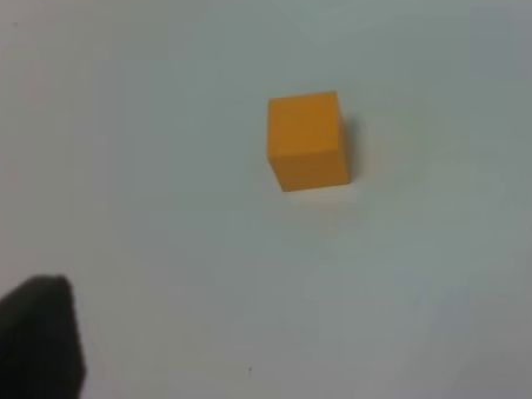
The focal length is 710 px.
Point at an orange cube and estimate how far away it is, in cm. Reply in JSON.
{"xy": [308, 141], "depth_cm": 33.1}
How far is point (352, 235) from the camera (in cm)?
33.9
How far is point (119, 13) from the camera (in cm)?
45.6
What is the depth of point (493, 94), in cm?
37.9
